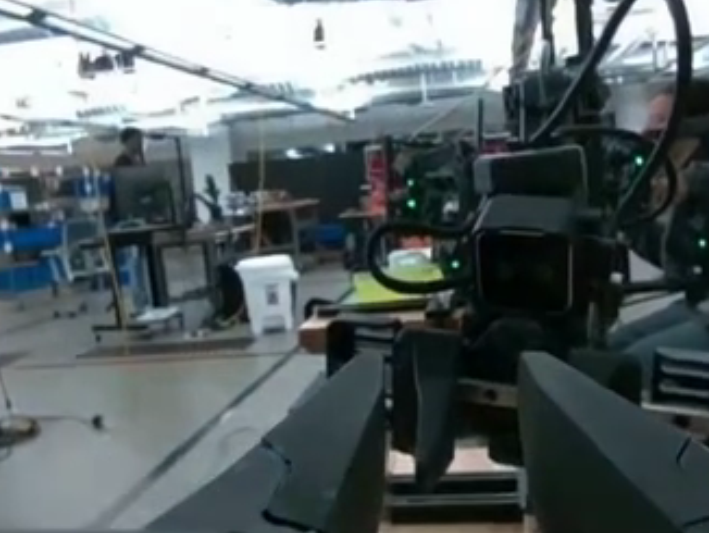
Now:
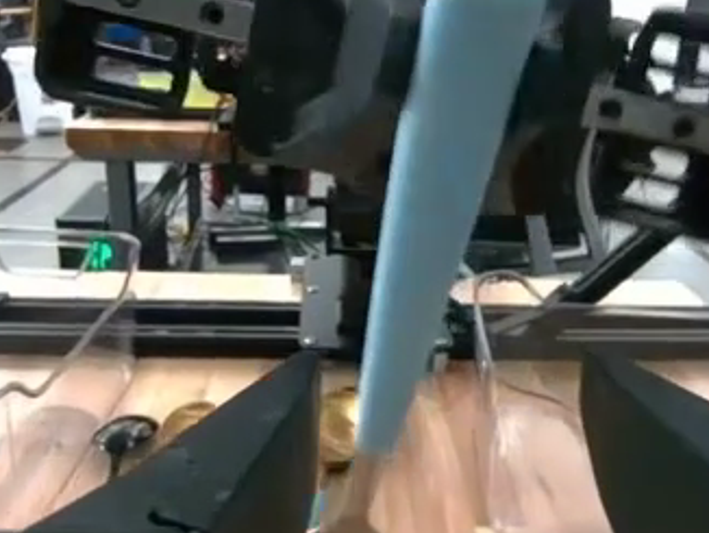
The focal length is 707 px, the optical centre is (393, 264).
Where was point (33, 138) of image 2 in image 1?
[261, 335]
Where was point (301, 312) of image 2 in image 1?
[517, 479]
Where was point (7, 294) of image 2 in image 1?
hidden
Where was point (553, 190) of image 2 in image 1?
moved
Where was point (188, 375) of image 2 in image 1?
out of view
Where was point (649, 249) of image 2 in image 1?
out of view
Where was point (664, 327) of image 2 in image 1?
out of view
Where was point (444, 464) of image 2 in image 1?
out of view
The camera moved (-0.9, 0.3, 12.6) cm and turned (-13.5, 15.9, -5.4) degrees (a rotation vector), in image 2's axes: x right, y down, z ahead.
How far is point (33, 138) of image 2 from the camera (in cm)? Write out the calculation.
Match in image 1: (261, 335)
Lens distortion: small
With the camera's turn undone = (261, 335) rotated by (13.5, -15.9, 5.4) degrees = (40, 141)
Disparity in x = 40 - 33 = 7 px, too small to triangulate
Depth ≈ 485.0 cm
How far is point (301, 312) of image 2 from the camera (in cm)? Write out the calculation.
Match in image 1: (517, 479)
Lens distortion: small
With the camera's turn undone = (517, 479) rotated by (13.5, -15.9, 5.4) degrees = (306, 306)
Disparity in y = 306 - 312 = -6 px, too small to triangulate
Depth ≈ 63.2 cm
